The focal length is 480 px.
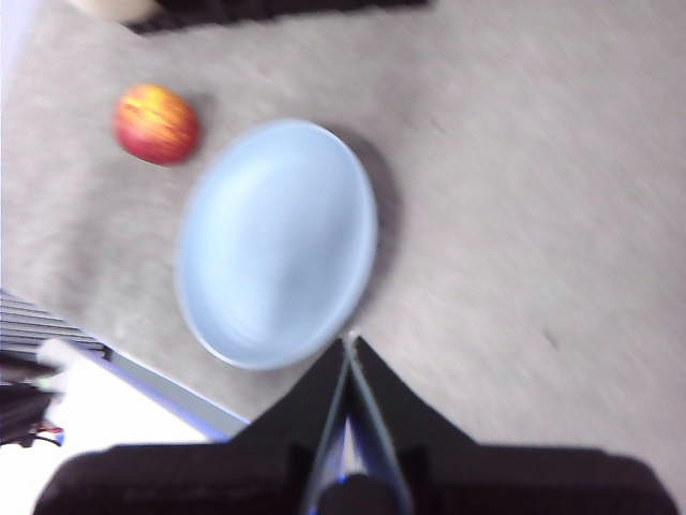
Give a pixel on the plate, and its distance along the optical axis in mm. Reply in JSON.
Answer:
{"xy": [278, 243], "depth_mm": 412}

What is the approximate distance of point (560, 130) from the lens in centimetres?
30.8

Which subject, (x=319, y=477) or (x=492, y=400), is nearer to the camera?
(x=319, y=477)

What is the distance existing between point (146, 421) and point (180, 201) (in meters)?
0.21

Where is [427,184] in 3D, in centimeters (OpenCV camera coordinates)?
(5.5, -5.2, 34.9)

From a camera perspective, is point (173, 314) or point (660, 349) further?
point (173, 314)

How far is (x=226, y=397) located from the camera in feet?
1.33

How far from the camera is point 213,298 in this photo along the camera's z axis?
438 millimetres

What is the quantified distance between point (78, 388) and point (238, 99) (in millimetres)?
341

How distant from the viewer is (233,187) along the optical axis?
448mm

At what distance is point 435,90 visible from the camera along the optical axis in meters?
0.36

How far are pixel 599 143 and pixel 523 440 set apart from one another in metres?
0.18

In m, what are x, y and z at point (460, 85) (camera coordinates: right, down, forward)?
(0.079, -0.124, 0.352)

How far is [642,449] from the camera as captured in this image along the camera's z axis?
0.821 ft

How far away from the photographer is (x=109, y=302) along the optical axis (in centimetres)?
51.6

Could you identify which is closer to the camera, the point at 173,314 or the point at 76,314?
the point at 173,314

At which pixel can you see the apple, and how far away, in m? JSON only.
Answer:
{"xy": [155, 124], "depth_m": 0.448}

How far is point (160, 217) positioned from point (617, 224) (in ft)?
1.37

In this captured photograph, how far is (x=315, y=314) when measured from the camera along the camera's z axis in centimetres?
37.5
